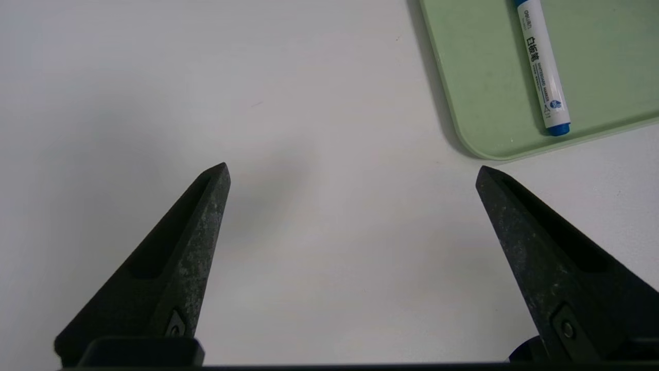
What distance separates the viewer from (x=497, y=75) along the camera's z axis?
0.267 m

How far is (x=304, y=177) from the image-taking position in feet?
0.876

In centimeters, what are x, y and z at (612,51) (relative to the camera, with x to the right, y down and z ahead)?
(23.1, -11.1, 26.7)

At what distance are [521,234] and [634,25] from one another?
0.975 feet

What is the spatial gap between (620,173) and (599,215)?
0.127 ft

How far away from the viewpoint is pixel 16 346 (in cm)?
26.1

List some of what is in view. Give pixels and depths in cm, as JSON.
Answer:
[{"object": "marker", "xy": [541, 67], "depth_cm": 25.3}]

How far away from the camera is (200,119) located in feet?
0.883

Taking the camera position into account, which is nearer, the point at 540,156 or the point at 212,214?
the point at 212,214

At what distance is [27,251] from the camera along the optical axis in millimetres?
264

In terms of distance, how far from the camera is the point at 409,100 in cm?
26.9

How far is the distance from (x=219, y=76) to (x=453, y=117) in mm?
192

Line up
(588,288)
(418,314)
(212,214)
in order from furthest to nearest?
(418,314) → (212,214) → (588,288)

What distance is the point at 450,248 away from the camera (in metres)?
0.264

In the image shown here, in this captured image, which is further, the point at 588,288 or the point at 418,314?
the point at 418,314

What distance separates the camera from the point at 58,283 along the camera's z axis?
0.864ft

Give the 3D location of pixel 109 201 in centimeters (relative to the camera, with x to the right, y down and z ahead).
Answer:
(-17.8, 1.1, 26.6)

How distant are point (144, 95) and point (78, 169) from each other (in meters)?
0.081
